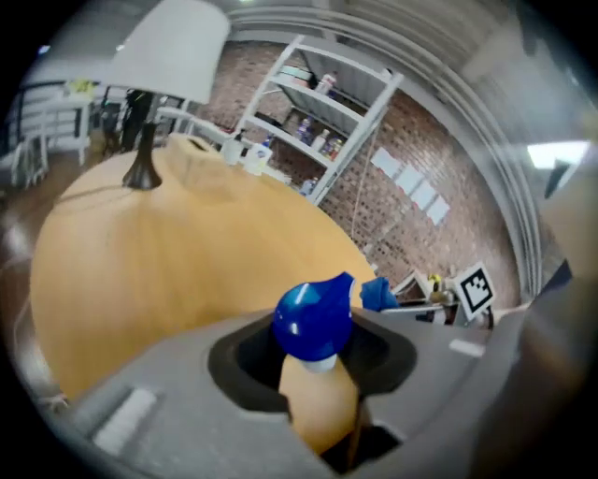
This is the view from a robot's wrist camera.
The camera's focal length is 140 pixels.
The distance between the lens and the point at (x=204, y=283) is sixteen centimetres.
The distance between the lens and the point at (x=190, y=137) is thirty-one centimetres.
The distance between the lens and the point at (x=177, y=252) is seventeen centimetres.
